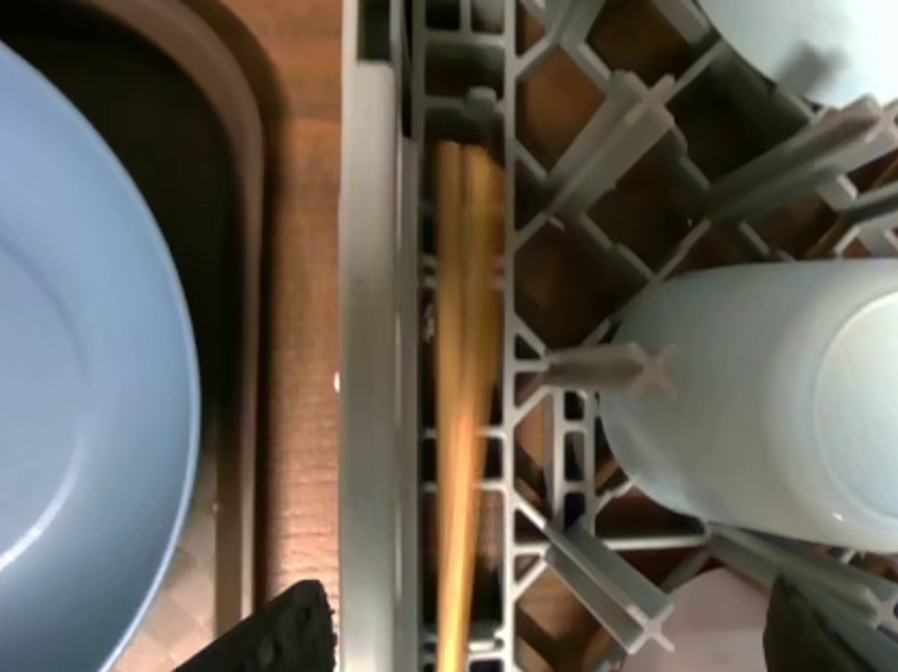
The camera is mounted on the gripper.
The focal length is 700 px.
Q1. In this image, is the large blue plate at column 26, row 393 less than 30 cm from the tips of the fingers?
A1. yes

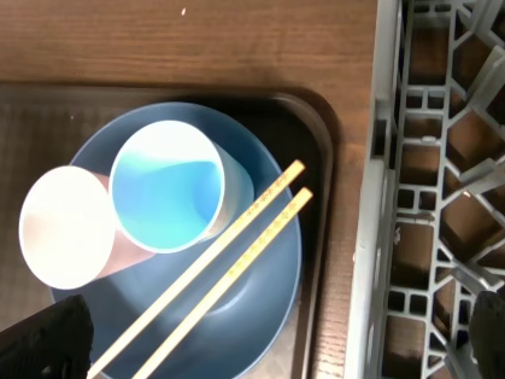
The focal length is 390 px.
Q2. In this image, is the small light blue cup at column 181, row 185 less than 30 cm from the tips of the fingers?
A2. yes

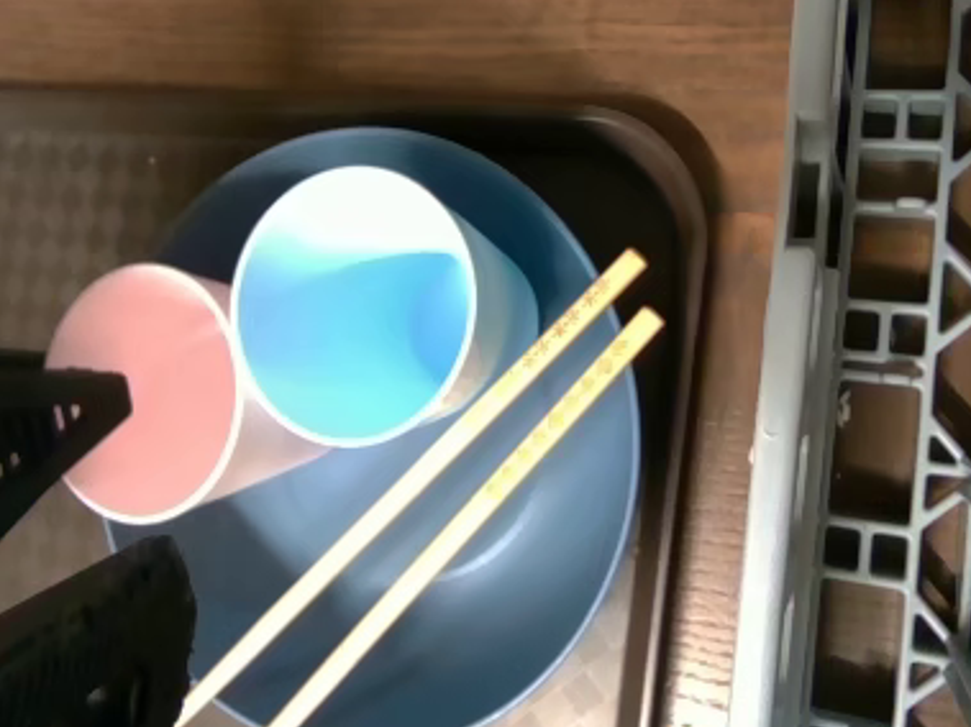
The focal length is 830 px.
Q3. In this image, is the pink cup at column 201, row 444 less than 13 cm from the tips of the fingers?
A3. no

